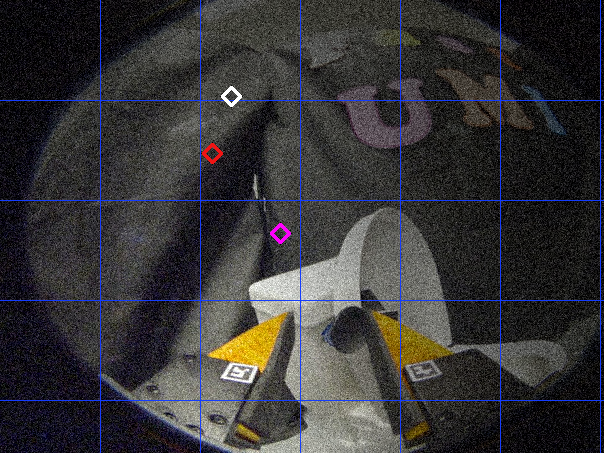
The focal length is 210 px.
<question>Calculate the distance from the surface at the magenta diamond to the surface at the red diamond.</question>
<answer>38.1 cm</answer>
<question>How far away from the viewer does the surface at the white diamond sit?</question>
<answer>56.8 cm</answer>
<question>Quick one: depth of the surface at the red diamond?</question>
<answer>52.5 cm</answer>
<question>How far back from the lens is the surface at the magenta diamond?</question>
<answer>71.0 cm</answer>
